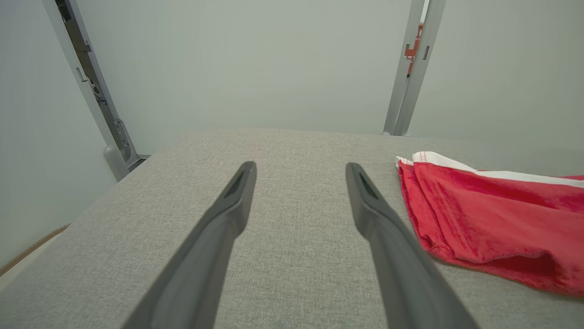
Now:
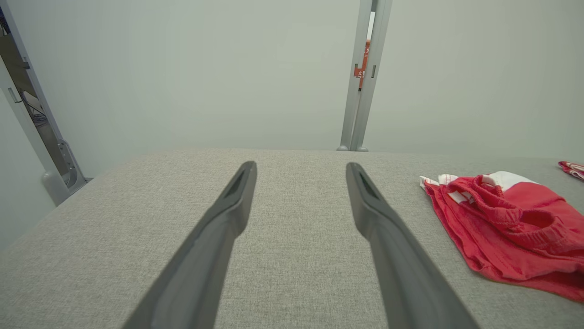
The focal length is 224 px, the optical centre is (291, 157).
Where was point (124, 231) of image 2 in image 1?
[194, 198]
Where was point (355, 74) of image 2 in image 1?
[406, 54]
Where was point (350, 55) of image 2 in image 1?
[401, 36]
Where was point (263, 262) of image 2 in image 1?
[328, 234]
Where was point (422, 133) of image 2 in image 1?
[475, 120]
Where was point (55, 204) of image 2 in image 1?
[115, 177]
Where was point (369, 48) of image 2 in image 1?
[422, 30]
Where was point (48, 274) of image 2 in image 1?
[131, 232]
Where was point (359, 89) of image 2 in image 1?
[409, 72]
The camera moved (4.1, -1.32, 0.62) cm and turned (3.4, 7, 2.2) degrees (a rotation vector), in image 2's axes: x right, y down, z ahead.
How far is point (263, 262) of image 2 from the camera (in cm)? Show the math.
Same point in image 1: (328, 234)
Lens distortion: small
Without the rotation = (328, 234) rotated by (-3.4, -7, -2.2) degrees = (304, 247)
Shift in x = 304 - 263 = 41 px
Pixels from centre = 304 - 291 = 13 px
Depth = (focal length * move right - pixels from centre * move ahead) / shift = (224 * 4.1 - 13 * 0.62) / 41 = (918.4 - 8.06) / 41 = 910.34 / 41 = 22.2 cm
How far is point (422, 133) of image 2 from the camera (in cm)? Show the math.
Same point in image 1: (475, 120)
Lens distortion: small
Without the rotation = (475, 120) rotated by (-3.4, -7, -2.2) degrees = (431, 130)
Shift in x = 431 - 422 = 9 px, too small to triangulate
Depth by eye ≈ 73.2 cm
